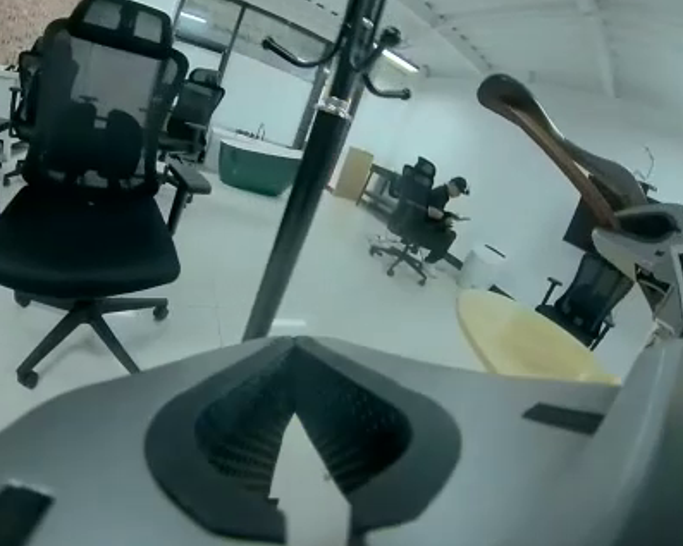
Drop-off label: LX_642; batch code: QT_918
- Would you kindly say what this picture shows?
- A tilted view of a bright room with black office chairs, a dark pole with hooks, and part of a gripper in the foreground.
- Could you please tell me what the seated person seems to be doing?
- Looking at something handheld
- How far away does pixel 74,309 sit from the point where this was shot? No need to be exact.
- 0.7 meters
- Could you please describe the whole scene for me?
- The photo shows a bright, white-walled room seen at a tilt, with grey and black gripper parts filling the foreground. A dark pole with hooks stands near the middle, a black mesh office chair is on the left, and a pale yellow rounded surface is on the right. In the background, a person in dark clothes sits on an office chair, and there is a green tub-like object with a white rim.
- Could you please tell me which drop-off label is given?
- LX_642
